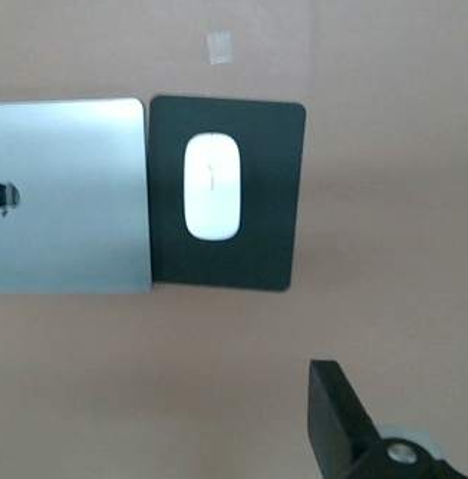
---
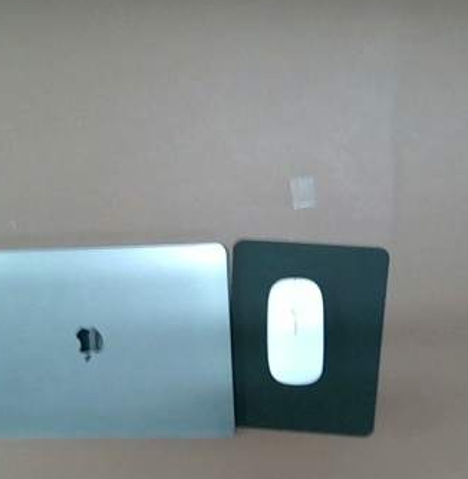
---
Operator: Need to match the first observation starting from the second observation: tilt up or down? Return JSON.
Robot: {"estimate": "down"}
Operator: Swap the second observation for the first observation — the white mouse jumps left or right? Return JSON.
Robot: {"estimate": "left"}
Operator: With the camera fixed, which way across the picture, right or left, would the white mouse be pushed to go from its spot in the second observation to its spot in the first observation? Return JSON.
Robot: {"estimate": "left"}
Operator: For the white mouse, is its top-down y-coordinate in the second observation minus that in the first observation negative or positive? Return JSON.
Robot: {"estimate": "positive"}
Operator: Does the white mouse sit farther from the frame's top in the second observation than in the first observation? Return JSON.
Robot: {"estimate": "yes"}
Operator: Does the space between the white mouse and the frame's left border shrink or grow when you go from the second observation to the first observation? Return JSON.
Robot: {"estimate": "shrink"}
